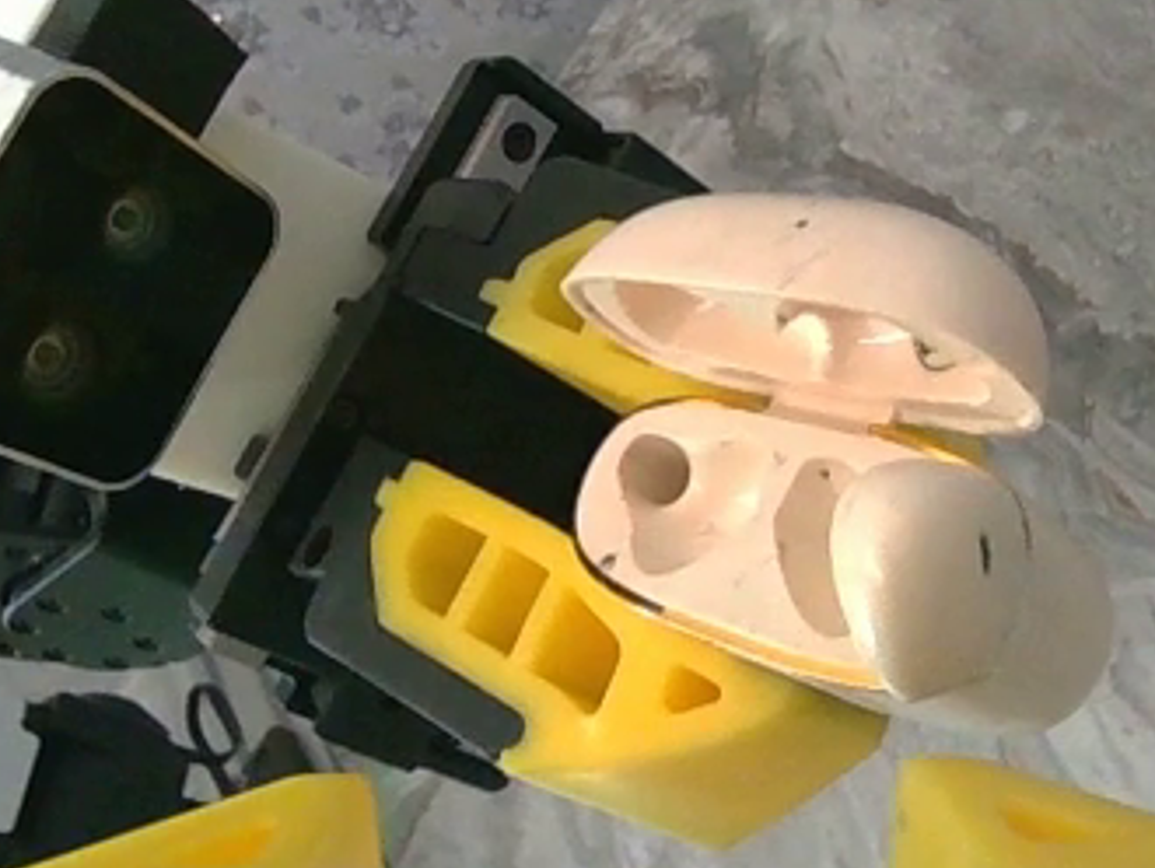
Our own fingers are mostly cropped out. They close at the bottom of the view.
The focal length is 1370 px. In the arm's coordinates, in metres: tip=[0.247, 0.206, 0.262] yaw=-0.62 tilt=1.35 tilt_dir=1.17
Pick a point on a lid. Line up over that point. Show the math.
Lid: pixel (845, 309)
Where the gripper would land: below the image
Offset right in the image ≈ 0.020 m
Offset up in the image ≈ 0.041 m
Image right, in the arm's axes = (cos(yaw), sin(yaw)) = (cos(-0.62), sin(-0.62)) = (0.814, -0.581)
Image up, in the arm's axes = (-sin(yaw), cos(yaw)) = (0.581, 0.814)
Move = offset right · image right + offset up · image up = 0.020 · (0.814, -0.581) + 0.041 · (0.581, 0.814) = (0.040, 0.022) m
Goal = tip + move = (0.247, 0.206) + (0.040, 0.022) = (0.287, 0.228) m
Length of the move = √(0.040² + 0.022²) = 0.046 m
Lined up to begin with (within 0.02 m)? 0.046 ≥ 0.02, so no
